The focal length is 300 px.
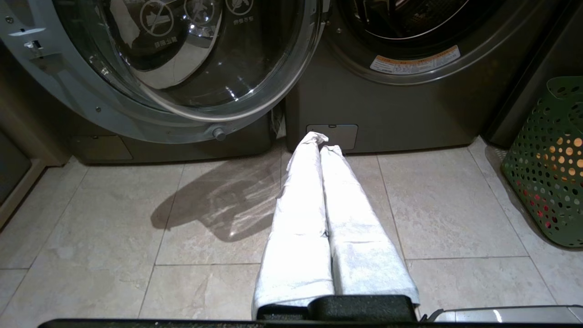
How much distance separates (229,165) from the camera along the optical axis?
1.022 meters

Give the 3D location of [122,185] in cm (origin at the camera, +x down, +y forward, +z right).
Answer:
(6.6, 96.0, -55.4)

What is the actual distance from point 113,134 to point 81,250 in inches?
13.68

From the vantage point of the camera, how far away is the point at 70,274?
774 millimetres

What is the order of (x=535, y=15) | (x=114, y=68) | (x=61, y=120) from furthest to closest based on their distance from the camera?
1. (x=61, y=120)
2. (x=535, y=15)
3. (x=114, y=68)

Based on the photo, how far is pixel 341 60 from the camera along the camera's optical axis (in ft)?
2.549

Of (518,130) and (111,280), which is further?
(518,130)

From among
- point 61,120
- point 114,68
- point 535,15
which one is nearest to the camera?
point 114,68

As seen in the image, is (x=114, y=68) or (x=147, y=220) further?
(x=147, y=220)

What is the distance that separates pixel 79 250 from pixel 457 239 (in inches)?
41.82

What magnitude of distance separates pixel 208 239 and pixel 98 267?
29.7 centimetres

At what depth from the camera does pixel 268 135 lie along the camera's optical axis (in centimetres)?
100.5

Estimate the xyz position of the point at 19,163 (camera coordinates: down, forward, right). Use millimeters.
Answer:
(-6, 918, -857)

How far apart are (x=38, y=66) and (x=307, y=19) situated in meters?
0.453

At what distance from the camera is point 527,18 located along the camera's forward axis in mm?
717

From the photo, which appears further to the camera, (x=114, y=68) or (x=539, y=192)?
(x=539, y=192)

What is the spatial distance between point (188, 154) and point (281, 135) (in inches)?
13.33

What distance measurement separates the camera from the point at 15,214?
90.0 cm

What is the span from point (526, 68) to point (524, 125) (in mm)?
168

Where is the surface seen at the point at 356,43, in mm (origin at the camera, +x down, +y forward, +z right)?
(-320, 766, 171)

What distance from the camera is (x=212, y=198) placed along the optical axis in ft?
3.046

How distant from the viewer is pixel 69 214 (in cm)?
89.2

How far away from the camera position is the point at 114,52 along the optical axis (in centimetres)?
44.6
